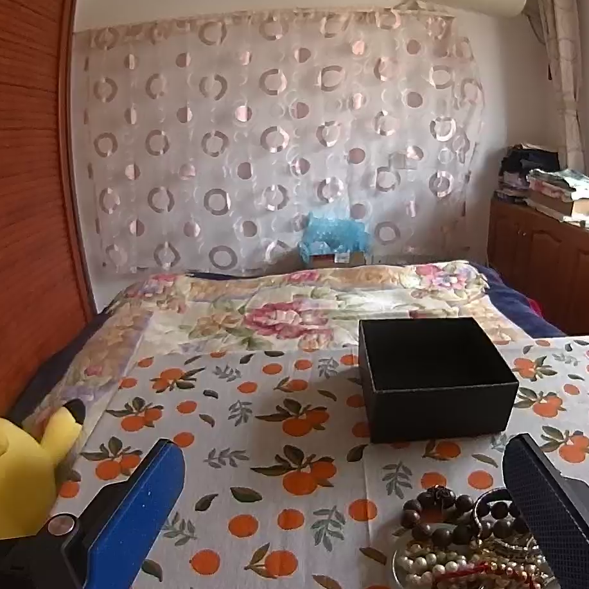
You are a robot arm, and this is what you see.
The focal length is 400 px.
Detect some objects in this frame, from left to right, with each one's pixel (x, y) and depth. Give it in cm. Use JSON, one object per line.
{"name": "floral bedspread", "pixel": [309, 311], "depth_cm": 127.3}
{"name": "blue plastic bag", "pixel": [321, 236], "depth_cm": 214.5}
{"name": "black open box", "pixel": [421, 378], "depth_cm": 41.5}

